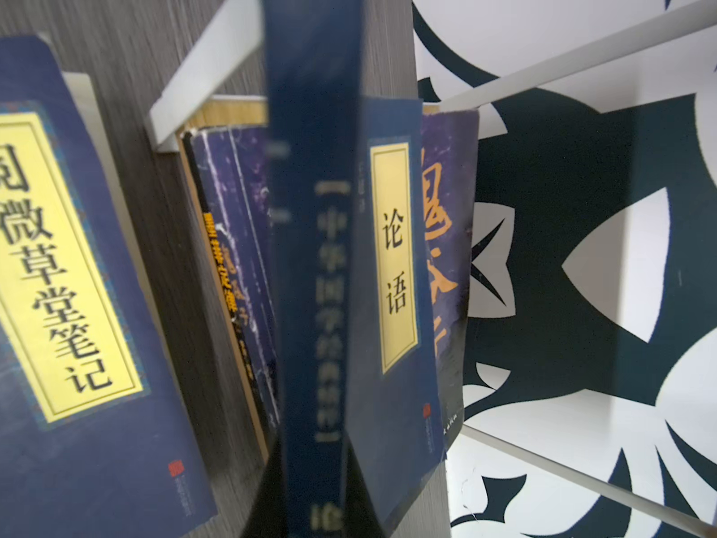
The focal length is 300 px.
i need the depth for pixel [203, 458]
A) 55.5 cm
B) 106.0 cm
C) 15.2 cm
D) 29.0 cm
C
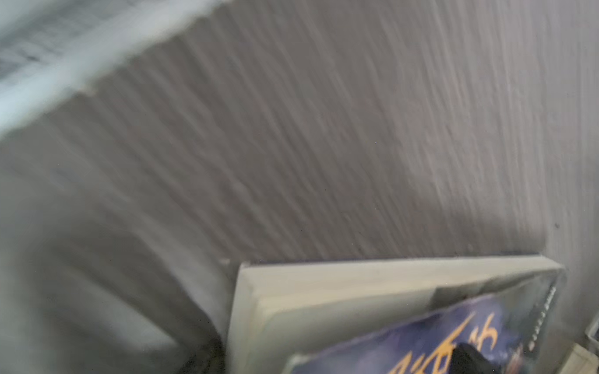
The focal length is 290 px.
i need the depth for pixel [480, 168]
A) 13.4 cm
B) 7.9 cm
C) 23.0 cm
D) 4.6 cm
A
